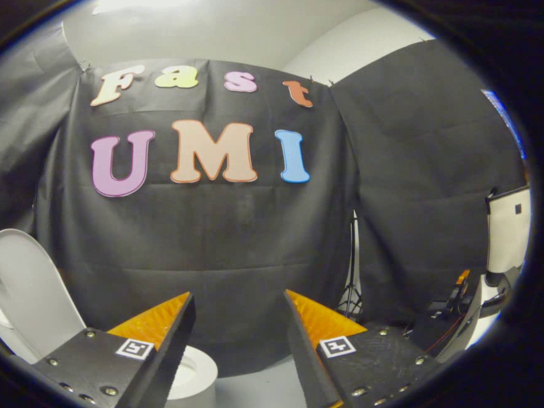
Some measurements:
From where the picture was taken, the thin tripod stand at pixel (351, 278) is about 91.4 cm away.
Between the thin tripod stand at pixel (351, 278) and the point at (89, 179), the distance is 133.1 cm.
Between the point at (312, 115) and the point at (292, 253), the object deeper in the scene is the point at (312, 115).
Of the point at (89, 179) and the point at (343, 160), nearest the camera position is the point at (89, 179).
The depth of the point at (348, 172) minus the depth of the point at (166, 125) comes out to 30.6 cm.
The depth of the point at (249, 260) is 74.4 cm.
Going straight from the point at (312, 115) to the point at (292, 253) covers 88.6 cm.
